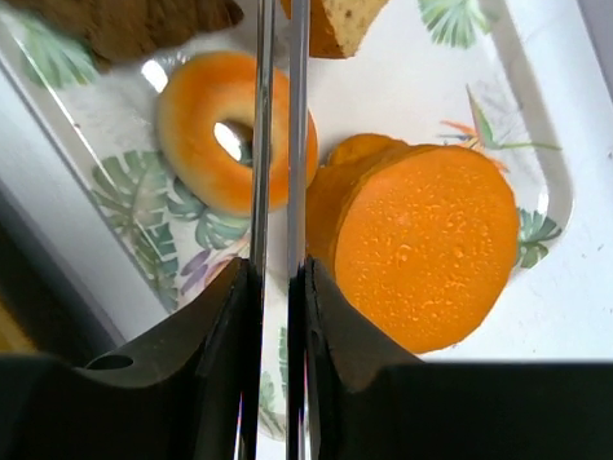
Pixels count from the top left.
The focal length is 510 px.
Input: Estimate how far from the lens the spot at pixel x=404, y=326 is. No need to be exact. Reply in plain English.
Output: I'd estimate 279 millimeters.
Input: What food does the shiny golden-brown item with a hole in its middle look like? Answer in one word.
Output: Donut
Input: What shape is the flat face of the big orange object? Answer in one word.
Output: Round
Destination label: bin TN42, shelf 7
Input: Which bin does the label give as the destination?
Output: Bin TN42
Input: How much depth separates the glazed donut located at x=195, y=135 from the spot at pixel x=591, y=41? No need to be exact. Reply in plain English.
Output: That's about 148 millimeters.
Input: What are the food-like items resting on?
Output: A white leaf-print tray
